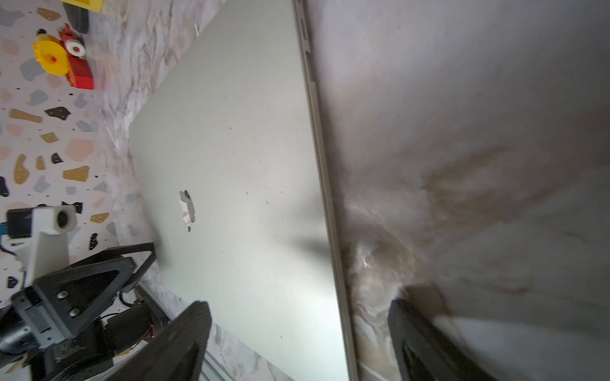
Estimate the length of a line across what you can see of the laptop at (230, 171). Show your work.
Real size ≈ 22.4 cm
Opposite edges: (209, 23), (257, 352)
Size in pixels = √((257 - 209)² + (352 - 23)²) = 332 px
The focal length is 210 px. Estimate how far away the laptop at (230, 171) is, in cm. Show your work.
Depth = focal length × real size / size in pixels = 210 × 22.4 / 332 = 14.2 cm
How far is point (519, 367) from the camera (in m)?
0.07
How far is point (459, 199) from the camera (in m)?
0.07
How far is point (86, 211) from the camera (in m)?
0.60
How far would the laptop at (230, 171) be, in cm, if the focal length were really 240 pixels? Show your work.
Depth = focal length × real size / size in pixels = 240 × 22.4 / 332 = 16.2 cm
